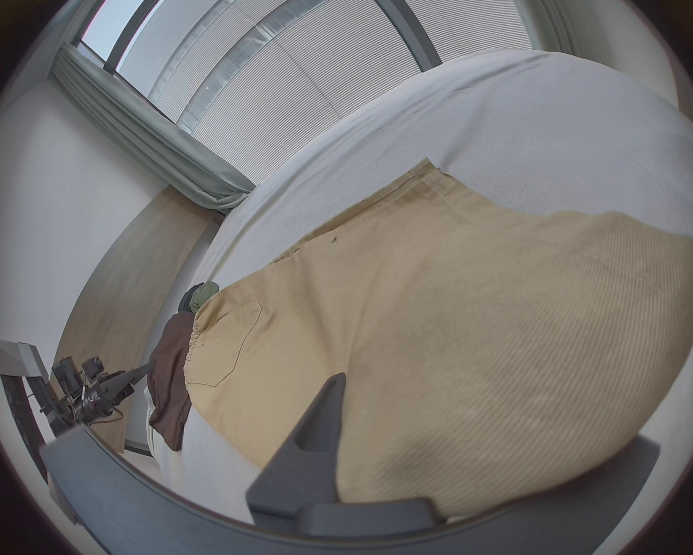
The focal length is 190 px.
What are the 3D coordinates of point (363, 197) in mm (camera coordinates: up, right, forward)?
(110, 23, 253)

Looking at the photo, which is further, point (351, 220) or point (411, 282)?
point (351, 220)

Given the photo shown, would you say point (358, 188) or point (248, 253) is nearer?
point (358, 188)

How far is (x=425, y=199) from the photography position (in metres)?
0.15

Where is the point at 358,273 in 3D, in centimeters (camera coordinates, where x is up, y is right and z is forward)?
(0.3, 1.0, 15.1)

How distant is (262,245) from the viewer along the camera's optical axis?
40.4 cm

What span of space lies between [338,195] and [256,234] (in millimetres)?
295

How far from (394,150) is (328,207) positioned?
145mm

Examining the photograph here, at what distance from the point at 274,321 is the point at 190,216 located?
130.2 cm

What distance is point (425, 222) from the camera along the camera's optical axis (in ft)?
0.46

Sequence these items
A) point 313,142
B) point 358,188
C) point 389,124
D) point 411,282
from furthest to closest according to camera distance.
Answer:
point 313,142 > point 389,124 > point 358,188 > point 411,282

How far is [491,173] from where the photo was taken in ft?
0.47

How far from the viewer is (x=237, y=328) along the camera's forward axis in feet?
0.73

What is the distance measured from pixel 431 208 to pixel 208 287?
544mm

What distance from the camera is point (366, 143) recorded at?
0.37m

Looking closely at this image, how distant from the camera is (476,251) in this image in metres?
0.10

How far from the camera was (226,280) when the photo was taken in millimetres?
456

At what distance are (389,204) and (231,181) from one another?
1.29 metres

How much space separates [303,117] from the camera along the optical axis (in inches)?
35.66

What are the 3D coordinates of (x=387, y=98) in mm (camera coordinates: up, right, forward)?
(694, 158, 574)

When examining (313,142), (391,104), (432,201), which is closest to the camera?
(432,201)

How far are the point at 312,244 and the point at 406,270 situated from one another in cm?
12.3

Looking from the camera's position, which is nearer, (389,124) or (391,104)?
(389,124)
